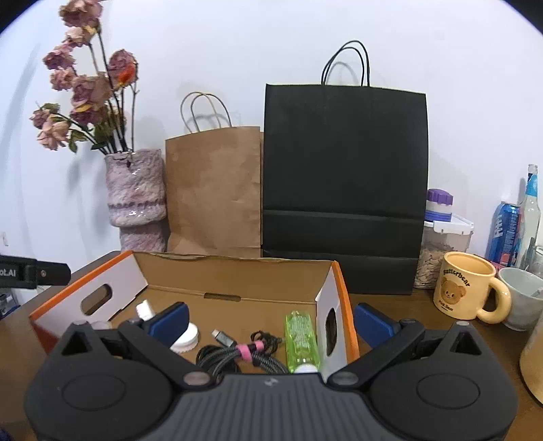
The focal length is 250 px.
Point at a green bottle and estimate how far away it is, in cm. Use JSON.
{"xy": [301, 339], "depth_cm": 24.0}
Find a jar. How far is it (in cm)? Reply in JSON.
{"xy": [441, 244], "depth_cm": 34.6}
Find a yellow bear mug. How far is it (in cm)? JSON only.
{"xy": [467, 290], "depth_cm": 27.4}
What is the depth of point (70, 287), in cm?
24.0
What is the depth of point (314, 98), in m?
0.32
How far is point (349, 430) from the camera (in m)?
0.04
